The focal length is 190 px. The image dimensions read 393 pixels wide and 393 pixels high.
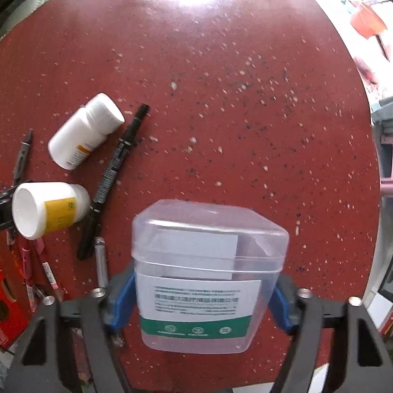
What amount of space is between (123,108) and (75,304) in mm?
140

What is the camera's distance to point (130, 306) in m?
0.08

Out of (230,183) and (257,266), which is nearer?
(257,266)

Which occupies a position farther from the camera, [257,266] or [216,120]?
[216,120]

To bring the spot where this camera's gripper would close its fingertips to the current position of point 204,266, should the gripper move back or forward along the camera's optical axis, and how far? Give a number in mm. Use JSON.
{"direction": "back", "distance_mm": 53}

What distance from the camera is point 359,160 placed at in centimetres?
13.8

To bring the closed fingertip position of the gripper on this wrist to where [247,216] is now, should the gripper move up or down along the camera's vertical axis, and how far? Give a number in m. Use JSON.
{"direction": "up", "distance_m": 0.032}

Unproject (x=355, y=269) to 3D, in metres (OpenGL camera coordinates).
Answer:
(0.184, -0.081, -0.146)

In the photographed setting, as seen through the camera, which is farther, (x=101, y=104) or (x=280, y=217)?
(x=280, y=217)

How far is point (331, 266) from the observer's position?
144 mm

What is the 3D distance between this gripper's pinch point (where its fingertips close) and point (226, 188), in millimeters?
53

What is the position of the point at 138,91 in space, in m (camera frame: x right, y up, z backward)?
(-0.047, 0.087, -0.132)

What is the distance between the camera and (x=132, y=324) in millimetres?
145

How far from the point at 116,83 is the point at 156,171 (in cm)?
9.1

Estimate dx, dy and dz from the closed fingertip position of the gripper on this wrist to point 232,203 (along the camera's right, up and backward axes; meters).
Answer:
(0.022, 0.038, -0.011)

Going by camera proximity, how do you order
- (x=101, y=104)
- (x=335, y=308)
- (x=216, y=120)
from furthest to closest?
(x=216, y=120) > (x=101, y=104) > (x=335, y=308)

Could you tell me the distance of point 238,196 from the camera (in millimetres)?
138

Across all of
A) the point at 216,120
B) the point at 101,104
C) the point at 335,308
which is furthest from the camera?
the point at 216,120

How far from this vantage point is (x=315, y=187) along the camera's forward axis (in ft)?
0.46

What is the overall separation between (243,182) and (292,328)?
105 millimetres

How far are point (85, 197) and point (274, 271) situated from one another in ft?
0.45

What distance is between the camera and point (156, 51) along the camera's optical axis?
0.423 feet

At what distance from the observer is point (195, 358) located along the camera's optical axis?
0.15 m

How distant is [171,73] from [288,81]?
10.4 cm

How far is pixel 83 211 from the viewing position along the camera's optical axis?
0.12 metres

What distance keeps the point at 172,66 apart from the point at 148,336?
194 mm

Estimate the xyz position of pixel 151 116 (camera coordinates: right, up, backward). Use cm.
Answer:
(-3.5, 6.2, -13.4)
